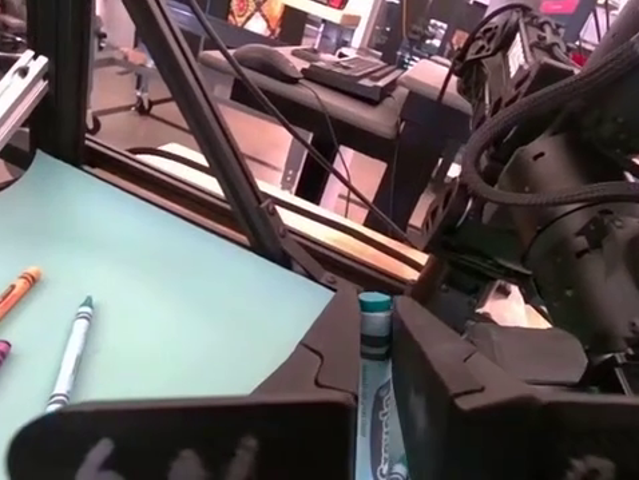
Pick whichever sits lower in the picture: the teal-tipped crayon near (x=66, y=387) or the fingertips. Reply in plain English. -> In the picture, the teal-tipped crayon near (x=66, y=387) appears lower than the fingertips.
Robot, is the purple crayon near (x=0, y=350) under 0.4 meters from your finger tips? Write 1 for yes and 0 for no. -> 1
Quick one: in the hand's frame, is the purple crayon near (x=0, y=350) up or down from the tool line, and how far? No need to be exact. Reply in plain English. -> The up/down move of the end effector in its own frame that lines it up with the purple crayon near (x=0, y=350) is 8 centimeters down.
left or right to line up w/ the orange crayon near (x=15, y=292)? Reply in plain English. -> Horizontally, the orange crayon near (x=15, y=292) is offset from the gripper to the left.
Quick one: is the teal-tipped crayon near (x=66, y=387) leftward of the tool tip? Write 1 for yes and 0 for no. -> 1
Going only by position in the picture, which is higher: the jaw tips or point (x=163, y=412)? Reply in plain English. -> The jaw tips are higher in the picture.
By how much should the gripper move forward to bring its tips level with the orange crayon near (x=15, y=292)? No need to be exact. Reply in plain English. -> To be level with the orange crayon near (x=15, y=292), the gripper must still advance 14 centimeters.
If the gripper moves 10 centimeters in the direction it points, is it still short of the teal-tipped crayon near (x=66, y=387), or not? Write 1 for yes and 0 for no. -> 0
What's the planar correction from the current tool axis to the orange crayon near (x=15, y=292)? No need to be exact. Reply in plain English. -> The sideways and vertical offset from the gripper's axis to the orange crayon near (x=15, y=292) is 21 centimeters left and 6 centimeters down.
